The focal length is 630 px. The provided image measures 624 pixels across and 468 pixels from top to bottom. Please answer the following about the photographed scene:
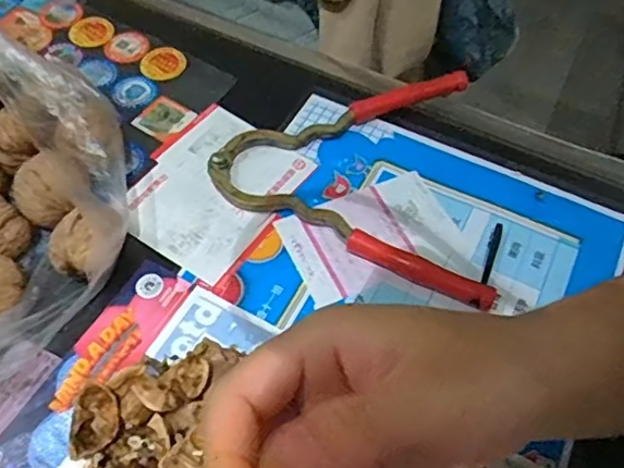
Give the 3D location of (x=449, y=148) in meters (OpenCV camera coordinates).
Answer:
(0.085, -0.053, 0.390)

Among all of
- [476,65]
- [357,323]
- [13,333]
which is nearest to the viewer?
[357,323]

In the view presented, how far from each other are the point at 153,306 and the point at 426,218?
0.521 ft

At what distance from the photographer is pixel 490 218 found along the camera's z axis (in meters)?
0.358

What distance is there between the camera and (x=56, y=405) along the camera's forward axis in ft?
0.962

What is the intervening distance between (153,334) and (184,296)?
2.6 cm

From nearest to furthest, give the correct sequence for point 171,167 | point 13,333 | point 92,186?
point 13,333 < point 92,186 < point 171,167

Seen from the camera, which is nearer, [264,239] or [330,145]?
[264,239]

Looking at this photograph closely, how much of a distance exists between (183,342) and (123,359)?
2.9cm

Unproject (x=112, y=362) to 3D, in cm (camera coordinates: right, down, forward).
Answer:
(-9.7, 6.3, 30.4)

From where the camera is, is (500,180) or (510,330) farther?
(500,180)

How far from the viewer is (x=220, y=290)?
0.329 metres

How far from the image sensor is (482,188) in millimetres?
373

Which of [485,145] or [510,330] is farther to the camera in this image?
[485,145]

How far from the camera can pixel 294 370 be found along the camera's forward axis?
173 mm

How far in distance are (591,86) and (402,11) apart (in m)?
0.862

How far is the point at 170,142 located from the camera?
0.387m

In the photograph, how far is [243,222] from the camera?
0.353 meters

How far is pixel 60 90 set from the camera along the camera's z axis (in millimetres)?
343

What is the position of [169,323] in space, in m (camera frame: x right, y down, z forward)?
(-0.072, 0.046, 0.318)

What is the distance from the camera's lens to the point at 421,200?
367mm

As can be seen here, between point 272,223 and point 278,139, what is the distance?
0.058 metres

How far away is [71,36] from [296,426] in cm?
37.8
